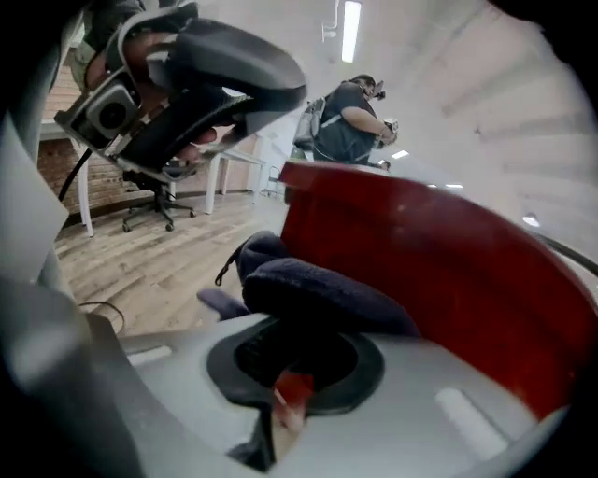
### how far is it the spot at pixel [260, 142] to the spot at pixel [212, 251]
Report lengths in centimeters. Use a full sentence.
The distance from the spot at pixel [260, 142] to the spot at pixel [212, 251] is 323cm.

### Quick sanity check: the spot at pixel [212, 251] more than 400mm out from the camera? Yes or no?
yes

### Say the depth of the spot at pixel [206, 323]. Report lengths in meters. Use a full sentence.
The distance between the lens and the spot at pixel [206, 323] is 0.42m.

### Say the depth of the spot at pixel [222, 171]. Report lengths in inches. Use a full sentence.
The camera sees the spot at pixel [222, 171] at a depth of 93in.

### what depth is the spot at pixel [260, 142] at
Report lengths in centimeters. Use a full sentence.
The distance from the camera to the spot at pixel [260, 142] is 295cm.

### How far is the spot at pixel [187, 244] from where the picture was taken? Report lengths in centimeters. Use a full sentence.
In this image, the depth of the spot at pixel [187, 244] is roughly 81cm.

